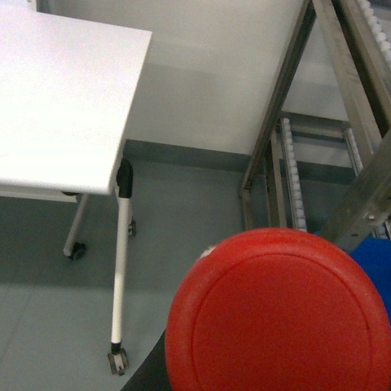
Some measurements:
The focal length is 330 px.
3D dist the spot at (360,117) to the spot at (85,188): 45.9 centimetres
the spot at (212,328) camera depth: 6.4 centimetres
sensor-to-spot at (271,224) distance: 109.4 centimetres
